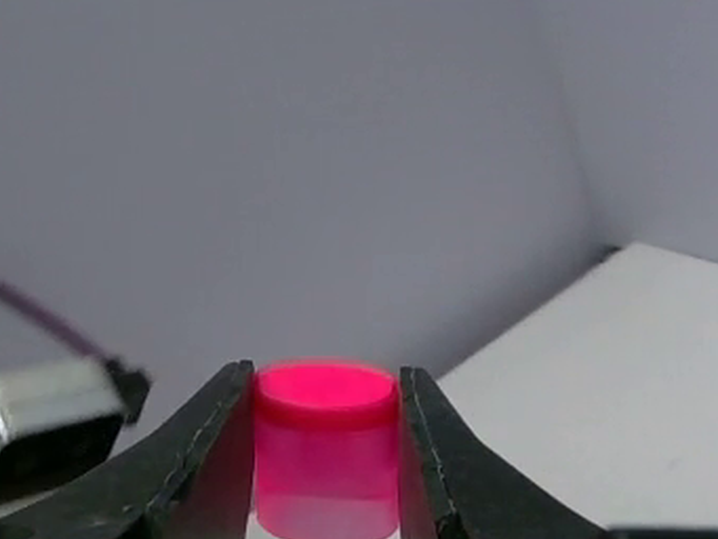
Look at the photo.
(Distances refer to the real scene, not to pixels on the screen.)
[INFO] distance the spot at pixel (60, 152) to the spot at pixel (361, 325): 37.0 centimetres
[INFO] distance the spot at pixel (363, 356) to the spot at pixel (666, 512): 38.4 centimetres
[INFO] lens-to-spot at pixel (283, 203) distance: 85.5 centimetres
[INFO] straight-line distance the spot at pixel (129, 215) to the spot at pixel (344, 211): 22.8 centimetres
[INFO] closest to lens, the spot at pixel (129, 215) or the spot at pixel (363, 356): the spot at pixel (129, 215)
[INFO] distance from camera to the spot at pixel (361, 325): 93.0 centimetres
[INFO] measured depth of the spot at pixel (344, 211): 88.9 centimetres
